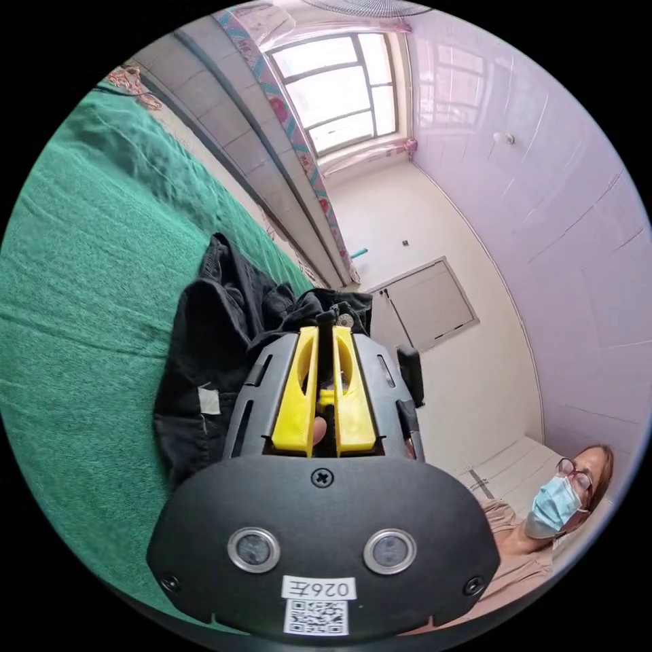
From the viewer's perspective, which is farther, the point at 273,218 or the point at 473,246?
the point at 473,246

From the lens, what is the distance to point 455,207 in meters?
2.93

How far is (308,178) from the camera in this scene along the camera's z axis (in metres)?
1.19

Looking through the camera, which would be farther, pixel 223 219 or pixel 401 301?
pixel 401 301

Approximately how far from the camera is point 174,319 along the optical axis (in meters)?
0.19

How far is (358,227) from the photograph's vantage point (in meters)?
3.35

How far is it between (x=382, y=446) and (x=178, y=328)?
232 millimetres

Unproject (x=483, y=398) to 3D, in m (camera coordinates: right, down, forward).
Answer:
(2.634, 1.109, 2.509)

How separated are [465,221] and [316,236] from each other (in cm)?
324.9

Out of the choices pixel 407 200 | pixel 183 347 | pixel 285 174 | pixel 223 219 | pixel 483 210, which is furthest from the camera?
pixel 407 200

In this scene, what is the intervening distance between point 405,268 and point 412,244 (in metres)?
0.53

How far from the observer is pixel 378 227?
3.26m

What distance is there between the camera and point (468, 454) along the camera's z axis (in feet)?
7.91

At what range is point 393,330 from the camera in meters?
3.04

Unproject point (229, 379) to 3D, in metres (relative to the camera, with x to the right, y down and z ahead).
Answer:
(-0.129, 0.062, 0.230)

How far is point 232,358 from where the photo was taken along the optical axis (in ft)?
0.81

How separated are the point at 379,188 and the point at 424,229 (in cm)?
139.8

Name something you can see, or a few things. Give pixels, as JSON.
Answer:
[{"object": "white tag", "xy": [209, 401]}, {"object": "bright window", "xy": [336, 92]}, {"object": "black jacket", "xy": [224, 326]}]
